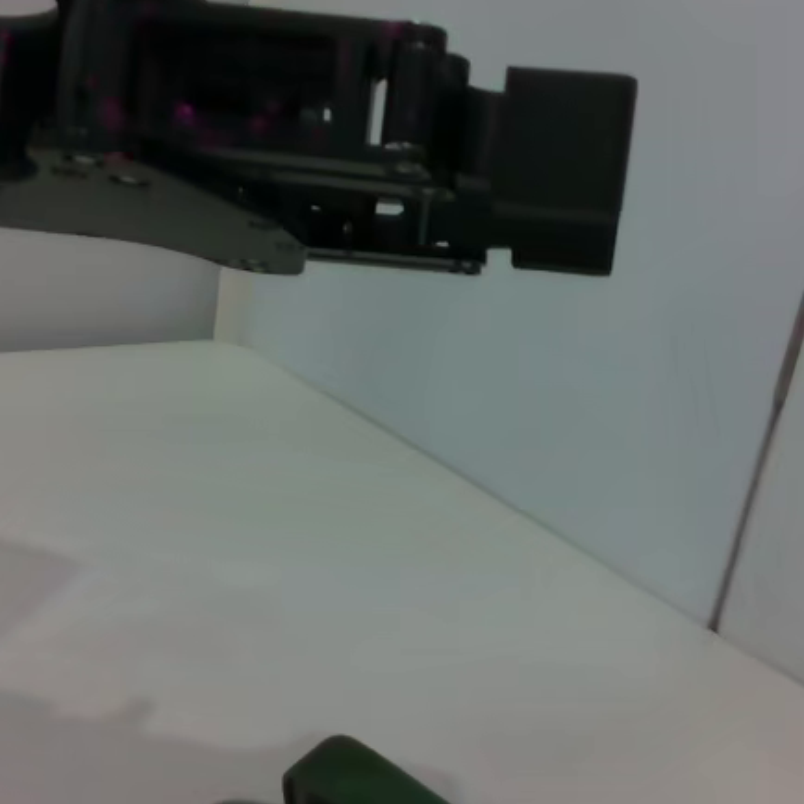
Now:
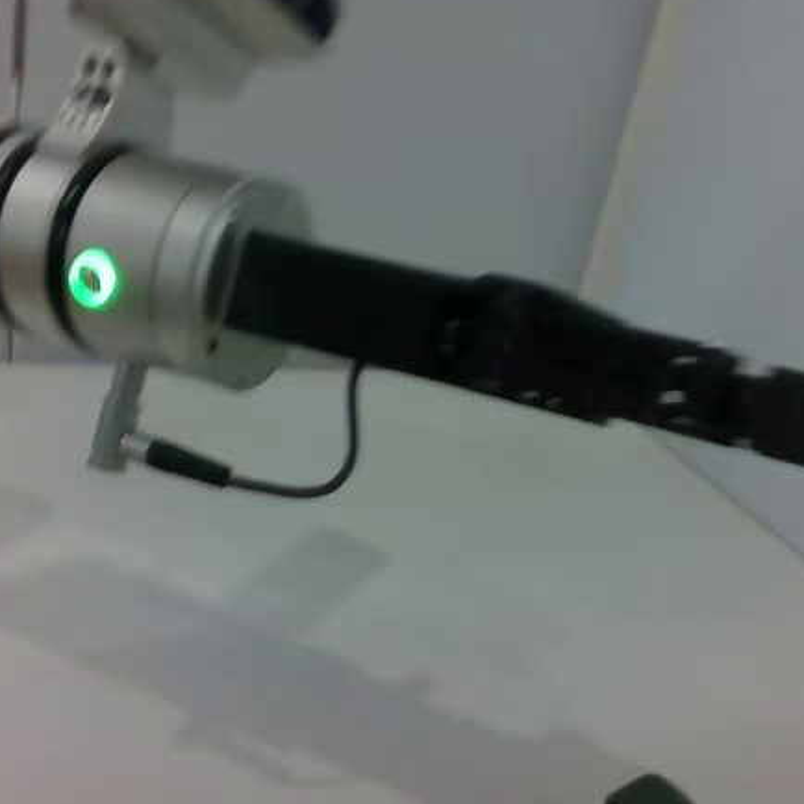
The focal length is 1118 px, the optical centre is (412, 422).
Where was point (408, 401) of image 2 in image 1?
[31, 404]
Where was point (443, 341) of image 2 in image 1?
moved
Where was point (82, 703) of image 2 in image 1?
out of view
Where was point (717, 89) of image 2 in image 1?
hidden
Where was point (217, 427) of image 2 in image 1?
out of view
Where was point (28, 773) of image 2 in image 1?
out of view
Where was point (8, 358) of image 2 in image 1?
out of view
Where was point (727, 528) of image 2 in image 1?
[403, 482]
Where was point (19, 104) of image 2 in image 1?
out of view
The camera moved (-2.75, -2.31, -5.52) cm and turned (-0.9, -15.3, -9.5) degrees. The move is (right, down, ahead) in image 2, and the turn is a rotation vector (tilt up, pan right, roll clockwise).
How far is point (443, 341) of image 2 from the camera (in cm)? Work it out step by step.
Match in image 1: it moved, so can't triangulate
Depth ≈ 23.0 cm
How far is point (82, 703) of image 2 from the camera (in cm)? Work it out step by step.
Match in image 1: out of view, so can't triangulate
Depth ≈ 37.0 cm
